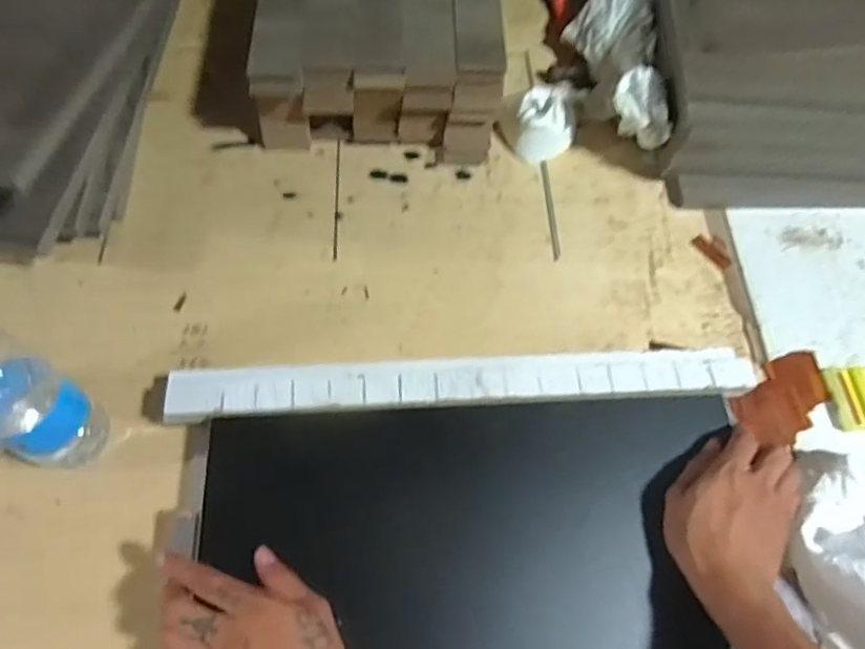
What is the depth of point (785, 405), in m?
0.57
